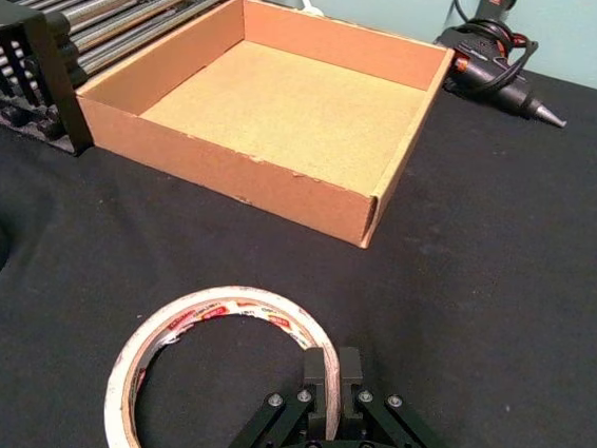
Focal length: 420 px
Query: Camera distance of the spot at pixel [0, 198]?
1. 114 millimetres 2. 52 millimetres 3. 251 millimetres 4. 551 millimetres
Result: 3. 251 millimetres
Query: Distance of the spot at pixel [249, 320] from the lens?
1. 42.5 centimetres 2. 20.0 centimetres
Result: 2. 20.0 centimetres
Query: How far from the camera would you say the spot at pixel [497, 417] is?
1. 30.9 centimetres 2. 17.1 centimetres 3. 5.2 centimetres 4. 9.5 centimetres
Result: 2. 17.1 centimetres
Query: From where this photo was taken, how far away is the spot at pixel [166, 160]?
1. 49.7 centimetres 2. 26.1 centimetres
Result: 2. 26.1 centimetres
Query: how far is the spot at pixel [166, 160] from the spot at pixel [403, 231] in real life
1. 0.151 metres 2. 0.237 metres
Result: 1. 0.151 metres
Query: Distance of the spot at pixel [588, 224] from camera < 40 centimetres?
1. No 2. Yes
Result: 2. Yes
